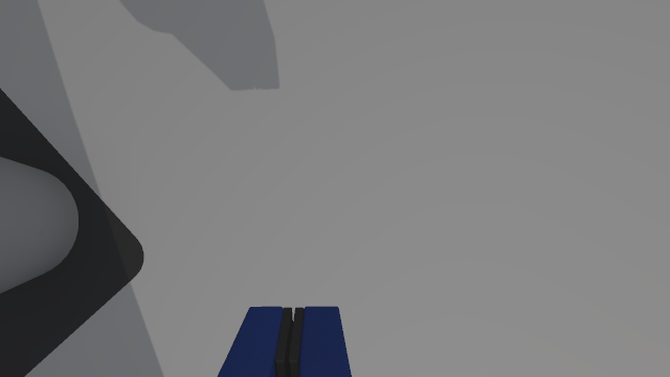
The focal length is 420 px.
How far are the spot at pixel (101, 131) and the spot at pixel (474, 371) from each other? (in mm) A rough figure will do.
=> 246mm
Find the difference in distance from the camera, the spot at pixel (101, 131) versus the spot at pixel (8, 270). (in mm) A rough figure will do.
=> 57mm
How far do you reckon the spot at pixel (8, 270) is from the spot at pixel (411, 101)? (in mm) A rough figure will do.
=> 208mm
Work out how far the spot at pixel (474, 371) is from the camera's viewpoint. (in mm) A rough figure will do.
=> 233mm
